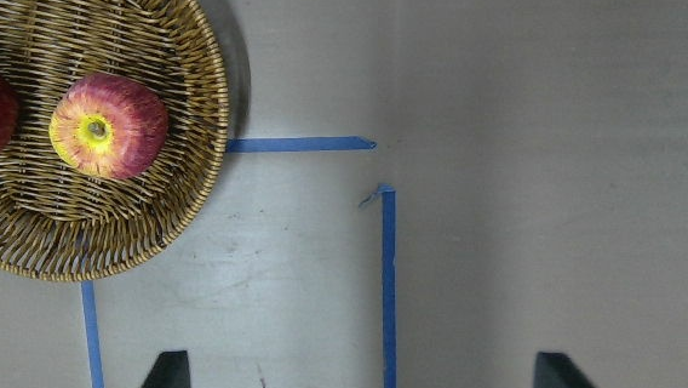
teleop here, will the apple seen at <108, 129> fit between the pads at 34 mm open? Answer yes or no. No.
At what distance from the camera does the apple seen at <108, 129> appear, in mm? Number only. 347
